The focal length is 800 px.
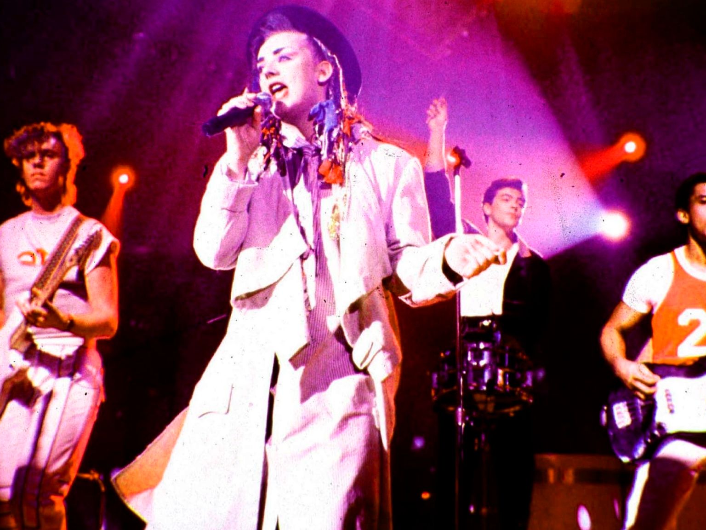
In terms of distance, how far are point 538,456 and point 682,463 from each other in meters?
0.63

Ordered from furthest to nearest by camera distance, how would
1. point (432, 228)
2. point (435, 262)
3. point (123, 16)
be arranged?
point (123, 16) > point (432, 228) > point (435, 262)

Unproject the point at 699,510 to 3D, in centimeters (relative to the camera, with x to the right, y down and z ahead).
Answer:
(144, 102, 327)

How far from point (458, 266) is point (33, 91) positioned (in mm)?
2404

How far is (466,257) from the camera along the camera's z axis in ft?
6.66

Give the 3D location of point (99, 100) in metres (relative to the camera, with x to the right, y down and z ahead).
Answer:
(-1.13, -0.73, 3.59)

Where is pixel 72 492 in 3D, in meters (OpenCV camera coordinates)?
(-1.08, 0.88, 3.12)

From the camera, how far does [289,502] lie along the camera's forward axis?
1961 millimetres

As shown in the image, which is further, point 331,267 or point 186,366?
point 186,366

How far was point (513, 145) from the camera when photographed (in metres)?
3.71

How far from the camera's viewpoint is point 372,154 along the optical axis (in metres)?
2.47

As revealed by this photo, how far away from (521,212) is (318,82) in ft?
4.42

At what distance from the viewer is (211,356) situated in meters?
3.38

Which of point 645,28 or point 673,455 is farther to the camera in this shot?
point 645,28

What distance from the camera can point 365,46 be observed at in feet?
11.5

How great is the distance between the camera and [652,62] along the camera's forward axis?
12.9 feet

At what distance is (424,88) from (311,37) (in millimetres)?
906

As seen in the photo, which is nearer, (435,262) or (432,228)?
(435,262)

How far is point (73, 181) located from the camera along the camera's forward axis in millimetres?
3441

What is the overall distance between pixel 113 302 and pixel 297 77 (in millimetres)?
1167

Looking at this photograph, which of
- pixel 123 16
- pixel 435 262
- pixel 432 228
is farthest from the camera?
pixel 123 16

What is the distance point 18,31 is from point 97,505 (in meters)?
2.08

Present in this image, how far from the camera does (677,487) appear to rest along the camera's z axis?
2.99m
